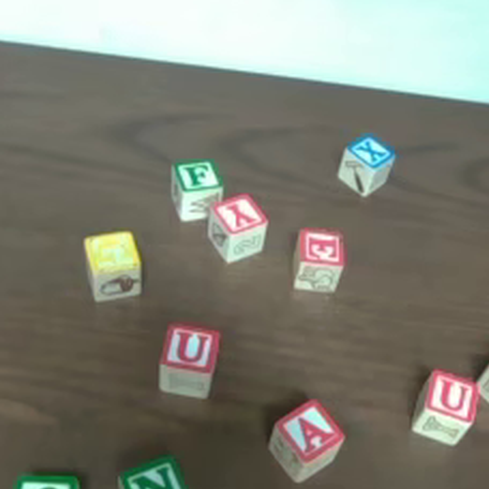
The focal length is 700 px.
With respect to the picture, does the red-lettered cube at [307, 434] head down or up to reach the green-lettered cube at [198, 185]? up
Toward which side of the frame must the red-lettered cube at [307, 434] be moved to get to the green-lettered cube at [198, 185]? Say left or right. left
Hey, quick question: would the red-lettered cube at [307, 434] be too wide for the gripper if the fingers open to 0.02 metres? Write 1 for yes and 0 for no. 1
